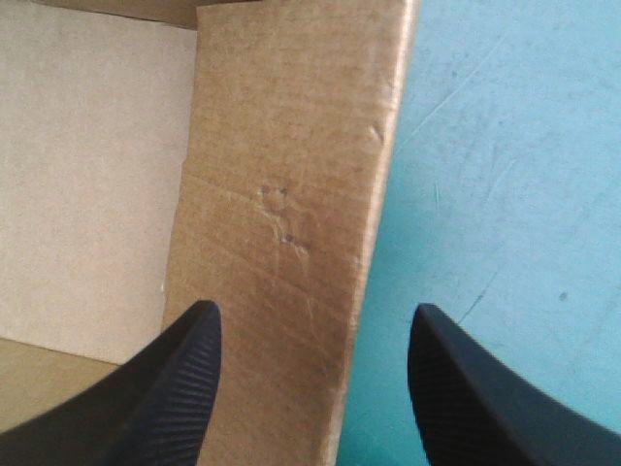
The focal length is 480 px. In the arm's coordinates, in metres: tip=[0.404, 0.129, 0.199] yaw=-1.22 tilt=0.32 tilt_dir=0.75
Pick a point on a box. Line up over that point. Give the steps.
Box: pixel (79, 112)
Where the gripper would land: (340, 259)
Error right in the picture ≈ -0.131 m
Error up in the picture ≈ 0.069 m
Picture right, in the arm's axes = (cos(yaw), sin(yaw)) = (cos(-1.22), sin(-1.22)) = (0.344, -0.939)
Picture up, in the arm's axes = (-sin(yaw), cos(yaw)) = (0.939, 0.344)
Move = error right · picture right + error up · picture up = -0.131 · (0.344, -0.939) + 0.069 · (0.939, 0.344) = (0.020, 0.147) m
Target = tip + move = (0.404, 0.129) + (0.020, 0.147) = (0.424, 0.276) m
Distance to move = √(0.020² + 0.147²) = 0.148 m
Lined up before the move (within 0.02 m)? 0.148 ≥ 0.02, so no
